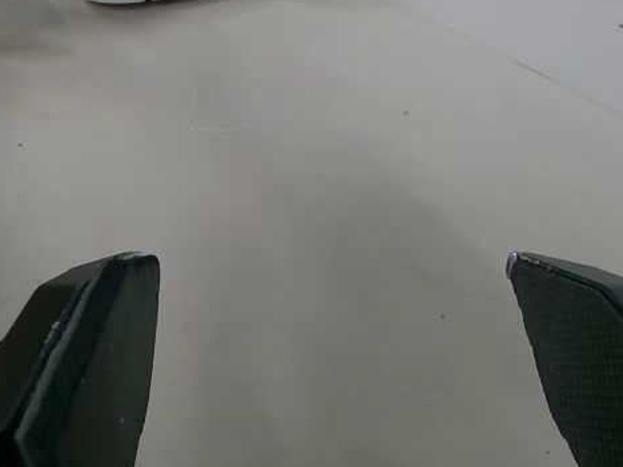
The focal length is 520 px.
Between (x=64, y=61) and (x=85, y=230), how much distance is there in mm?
141

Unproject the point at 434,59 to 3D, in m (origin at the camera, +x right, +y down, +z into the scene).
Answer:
(0.072, -0.102, 0.305)

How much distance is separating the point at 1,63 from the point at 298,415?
25.9 centimetres

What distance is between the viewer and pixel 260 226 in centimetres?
19.2

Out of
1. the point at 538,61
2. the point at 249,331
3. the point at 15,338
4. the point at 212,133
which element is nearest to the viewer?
the point at 15,338

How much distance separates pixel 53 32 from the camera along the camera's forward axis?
0.992 ft

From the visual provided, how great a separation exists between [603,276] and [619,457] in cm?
2.5

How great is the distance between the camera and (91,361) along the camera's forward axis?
0.206ft

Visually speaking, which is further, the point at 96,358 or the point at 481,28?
the point at 481,28

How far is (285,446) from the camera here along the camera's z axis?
0.418 ft

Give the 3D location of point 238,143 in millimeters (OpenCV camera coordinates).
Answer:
(-33, -41, 232)

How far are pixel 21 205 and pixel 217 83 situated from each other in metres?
0.119

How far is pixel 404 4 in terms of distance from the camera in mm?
363

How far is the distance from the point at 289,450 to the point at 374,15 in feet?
0.979

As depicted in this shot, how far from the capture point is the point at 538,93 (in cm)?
28.2

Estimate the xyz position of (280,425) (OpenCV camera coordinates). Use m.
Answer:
(-0.008, 0.048, 0.131)

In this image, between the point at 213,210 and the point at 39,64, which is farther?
the point at 39,64

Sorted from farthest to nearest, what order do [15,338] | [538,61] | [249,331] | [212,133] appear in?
[538,61], [212,133], [249,331], [15,338]

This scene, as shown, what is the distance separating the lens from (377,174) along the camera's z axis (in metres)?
0.221

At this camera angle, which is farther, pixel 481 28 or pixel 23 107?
pixel 481 28

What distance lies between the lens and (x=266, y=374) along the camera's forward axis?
0.466 feet

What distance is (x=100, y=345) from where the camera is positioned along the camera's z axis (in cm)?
6.6
